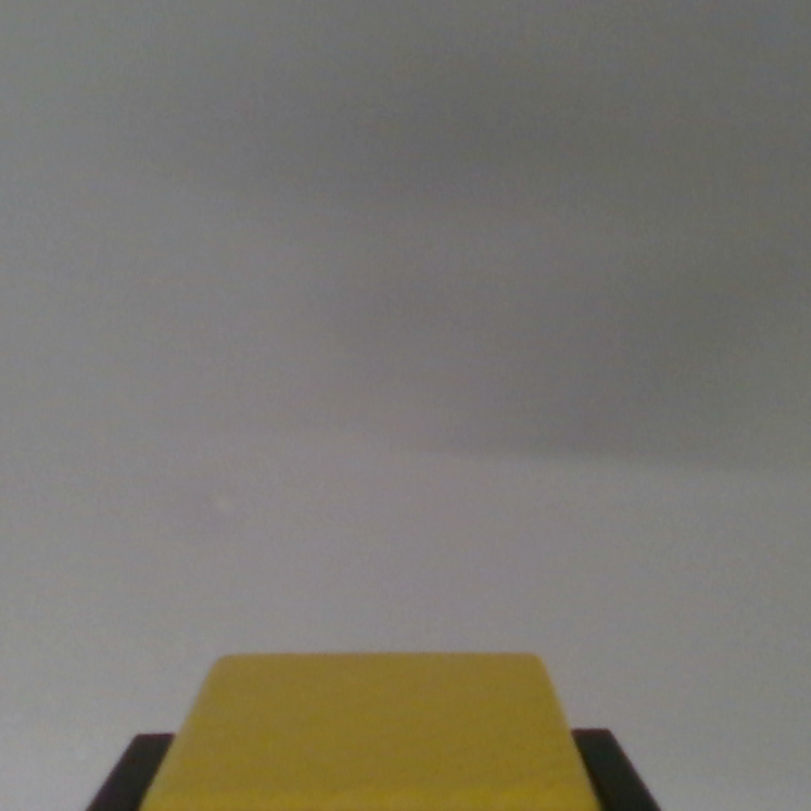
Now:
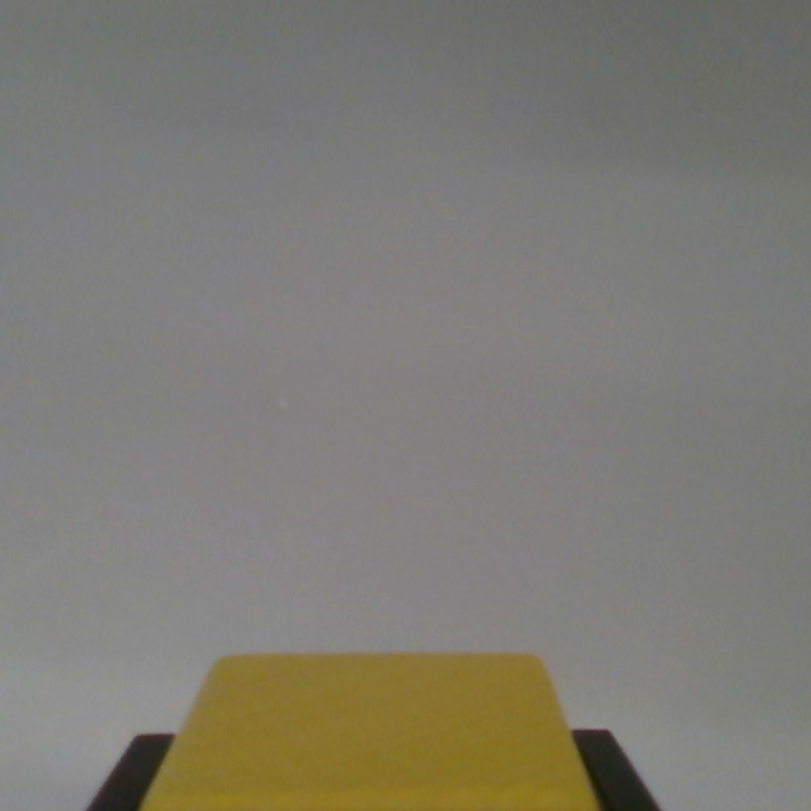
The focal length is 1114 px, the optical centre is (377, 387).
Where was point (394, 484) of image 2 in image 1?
[398, 629]
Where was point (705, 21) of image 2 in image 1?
out of view
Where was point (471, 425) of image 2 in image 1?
[521, 536]
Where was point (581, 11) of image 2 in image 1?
out of view
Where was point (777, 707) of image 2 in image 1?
out of view
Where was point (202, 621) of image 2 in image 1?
out of view
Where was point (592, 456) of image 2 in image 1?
[716, 588]
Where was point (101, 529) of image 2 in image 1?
out of view
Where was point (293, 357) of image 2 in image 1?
[237, 427]
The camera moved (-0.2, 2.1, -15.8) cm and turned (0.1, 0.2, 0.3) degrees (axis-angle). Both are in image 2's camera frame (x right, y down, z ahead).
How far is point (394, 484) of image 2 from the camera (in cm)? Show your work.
In image 1: (398, 629)
Lens distortion: small
Corrected for the turn = (398, 629) rotated by (-0.1, -0.2, -0.3) degrees = (395, 631)
Disparity in y = 631 - 484 = 147 px
Pixels from centre = 631 - 387 = 244 px
Depth = (focal length * move down - pixels from centre * move ahead) / disparity = (1114 * 2.1 - 244 * (-15.8)) / 147 = (2339.4 - (-3855.2)) / 147 = 6194.6 / 147 = 42.1 cm
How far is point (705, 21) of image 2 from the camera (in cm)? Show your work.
In image 1: out of view, so can't triangulate
Depth by eye: about 40.9 cm
